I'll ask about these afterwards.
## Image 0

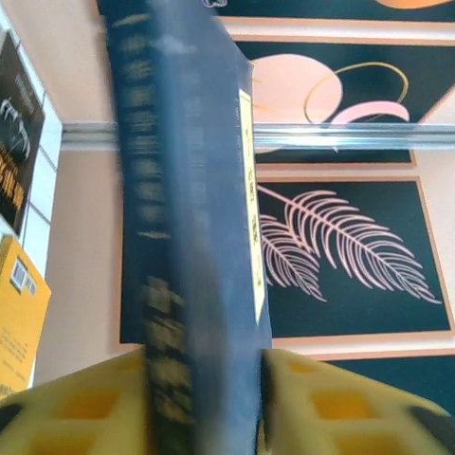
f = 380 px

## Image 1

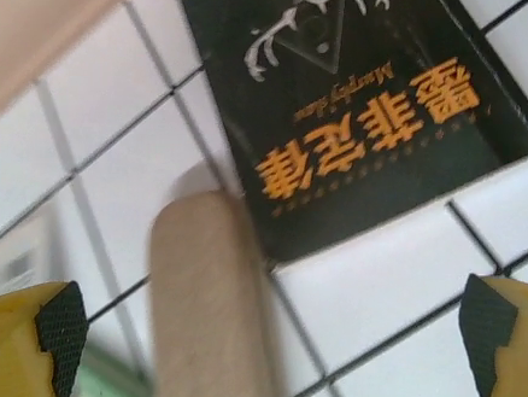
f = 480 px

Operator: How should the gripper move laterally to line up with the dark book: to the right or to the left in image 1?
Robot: right
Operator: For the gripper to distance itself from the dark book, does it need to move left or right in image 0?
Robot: right
